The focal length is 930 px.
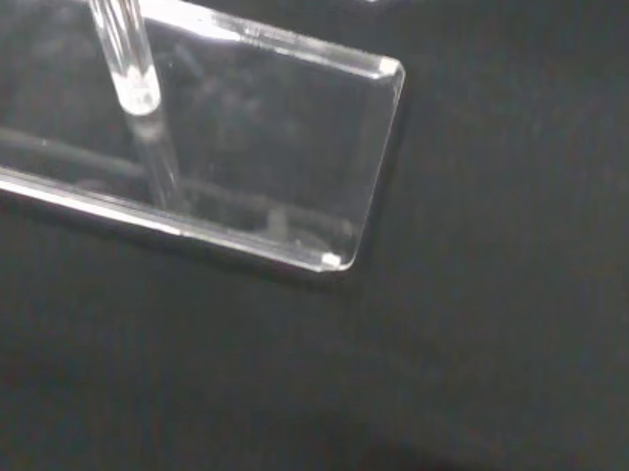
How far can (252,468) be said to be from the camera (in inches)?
13.10

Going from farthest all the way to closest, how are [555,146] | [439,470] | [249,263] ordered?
1. [555,146]
2. [249,263]
3. [439,470]

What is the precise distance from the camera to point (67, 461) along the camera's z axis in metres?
0.33

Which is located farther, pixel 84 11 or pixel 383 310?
pixel 84 11

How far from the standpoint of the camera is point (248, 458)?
334 mm

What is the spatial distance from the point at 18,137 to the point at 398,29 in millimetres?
162

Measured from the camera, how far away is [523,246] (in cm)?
36.6

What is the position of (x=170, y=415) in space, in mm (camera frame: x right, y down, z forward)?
(-51, 64, 338)

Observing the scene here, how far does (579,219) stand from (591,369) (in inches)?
2.43

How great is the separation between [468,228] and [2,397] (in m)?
0.18

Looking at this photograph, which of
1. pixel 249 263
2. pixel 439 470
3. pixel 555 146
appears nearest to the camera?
pixel 439 470

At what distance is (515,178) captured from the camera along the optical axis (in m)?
0.38

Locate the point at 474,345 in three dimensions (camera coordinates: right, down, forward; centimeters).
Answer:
(6.1, 4.2, 35.1)

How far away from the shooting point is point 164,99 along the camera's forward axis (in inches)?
14.95

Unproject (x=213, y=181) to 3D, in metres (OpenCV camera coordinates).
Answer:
(-0.040, -0.021, 0.369)

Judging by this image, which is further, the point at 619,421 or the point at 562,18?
the point at 562,18

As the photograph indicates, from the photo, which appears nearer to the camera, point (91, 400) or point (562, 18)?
point (91, 400)

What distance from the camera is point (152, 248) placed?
0.36 metres

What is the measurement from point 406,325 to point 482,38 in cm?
13.4

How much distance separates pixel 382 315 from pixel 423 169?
6.4 centimetres

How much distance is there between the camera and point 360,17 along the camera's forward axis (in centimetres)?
40.0

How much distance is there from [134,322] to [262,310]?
0.05 metres

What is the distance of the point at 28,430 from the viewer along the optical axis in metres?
0.33
